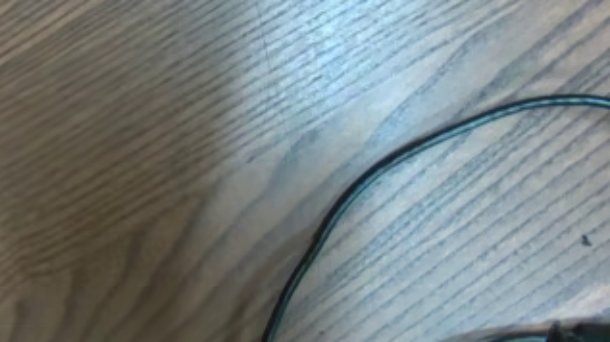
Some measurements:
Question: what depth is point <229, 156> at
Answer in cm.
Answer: Approximately 26.4 cm.

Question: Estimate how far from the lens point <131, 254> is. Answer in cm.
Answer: 26.6 cm or so.

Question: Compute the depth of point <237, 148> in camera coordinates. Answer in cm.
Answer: It's about 26.4 cm away.

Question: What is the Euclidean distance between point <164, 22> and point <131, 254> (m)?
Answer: ~0.100 m

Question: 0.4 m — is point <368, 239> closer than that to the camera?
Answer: Yes

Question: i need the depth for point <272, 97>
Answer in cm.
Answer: Its depth is about 26.2 cm.

